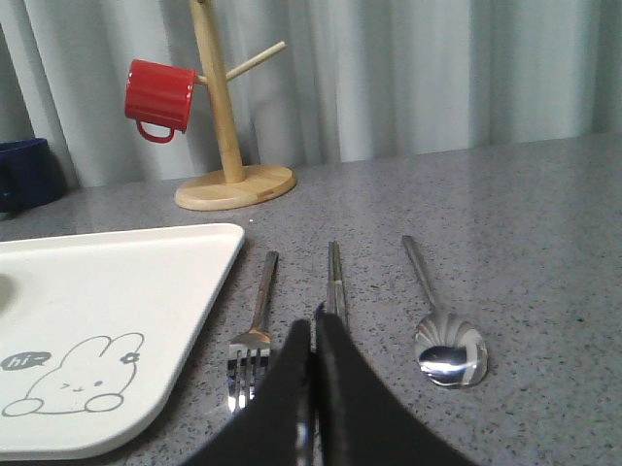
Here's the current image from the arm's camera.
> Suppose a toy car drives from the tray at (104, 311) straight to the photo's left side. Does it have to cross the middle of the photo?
no
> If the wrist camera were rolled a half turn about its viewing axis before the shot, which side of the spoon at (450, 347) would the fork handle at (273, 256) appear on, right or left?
right
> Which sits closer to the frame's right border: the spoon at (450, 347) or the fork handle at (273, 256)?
the spoon
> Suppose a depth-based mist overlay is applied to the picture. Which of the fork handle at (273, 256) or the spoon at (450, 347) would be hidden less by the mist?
the spoon
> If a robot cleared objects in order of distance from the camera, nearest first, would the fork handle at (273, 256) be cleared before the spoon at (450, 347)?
no
